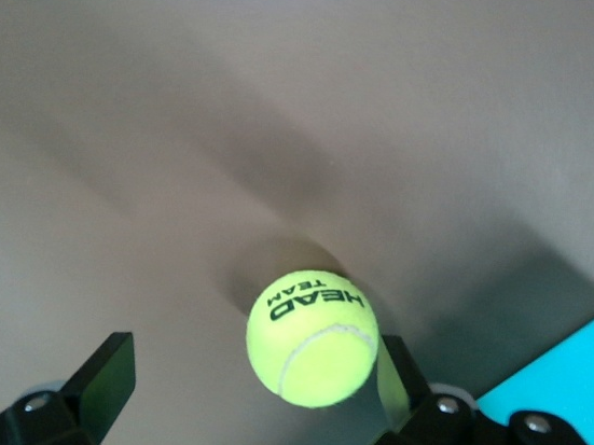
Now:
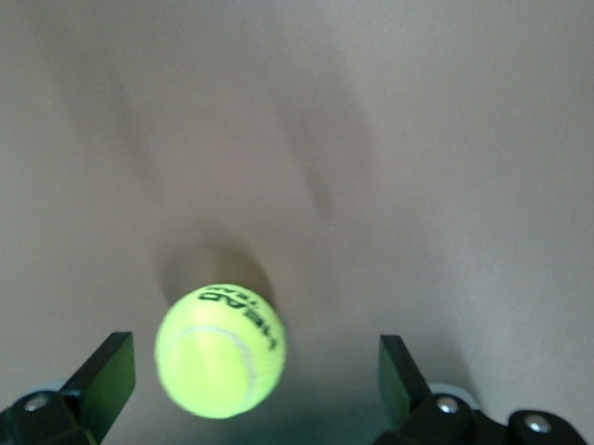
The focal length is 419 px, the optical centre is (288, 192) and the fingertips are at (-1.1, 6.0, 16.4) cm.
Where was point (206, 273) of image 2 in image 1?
[266, 270]
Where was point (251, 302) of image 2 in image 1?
[317, 284]
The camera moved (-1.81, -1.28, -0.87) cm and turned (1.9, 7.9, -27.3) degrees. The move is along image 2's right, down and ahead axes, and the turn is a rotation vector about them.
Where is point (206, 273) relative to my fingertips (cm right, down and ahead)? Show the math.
Same point in image 1: (266, 270)
Lens distortion: small
With the camera's turn undone = (266, 270) rotated by (-1.9, -7.9, 27.3) degrees = (171, 253)
Disparity in x = 171 − 206 = -35 px
Pixels from centre = 171 − 288 = -117 px
Depth = (focal length × move right − pixels from centre × move ahead) ÷ disparity = (419 × (-1.81) − (-117) × (-0.87)) ÷ (-35) = (-758.39 − 101.79) ÷ (-35) = -860.18 ÷ (-35) = 24.6 cm
Right of the camera = (x − centre x) × depth ÷ focal length = (206 − 288) × 24.6 ÷ 419 = -4.8 cm
Down from the camera = (y − centre y) × depth ÷ focal length = (273 − 192) × 24.6 ÷ 419 = 4.8 cm
From the fingertips = (right, down, depth) − fingertips = (-4.8, 4.8, 24.6) − (-1.1, 6.0, 16.4) = (-3.7, -1.2, 8.2) cm
Is that point where the fingertips would close? no
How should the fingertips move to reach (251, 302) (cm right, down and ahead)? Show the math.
Same point in image 1: (317, 284)
Lens distortion: small
With the camera's turn undone = (317, 284) rotated by (-1.9, -7.9, 27.3) degrees = (212, 288)
Disparity in x = 212 − 251 = -39 px
Pixels from centre = 212 − 288 = -76 px
Depth = (focal length × move right − pixels from centre × move ahead) ÷ disparity = (419 × (-1.81) − (-76) × (-0.87)) ÷ (-39) = (-758.39 − 66.12) ÷ (-39) = -824.51 ÷ (-39) = 21.1 cm
Right of the camera = (x − centre x) × depth ÷ focal length = (251 − 288) × 21.1 ÷ 419 = -1.9 cm
Down from the camera = (y − centre y) × depth ÷ focal length = (302 − 192) × 21.1 ÷ 419 = 5.5 cm
From the fingertips = (right, down, depth) − fingertips = (-1.9, 5.5, 21.1) − (-1.1, 6.0, 16.4) = (-0.8, -0.5, 4.7) cm
Is that point where the fingertips would close? no
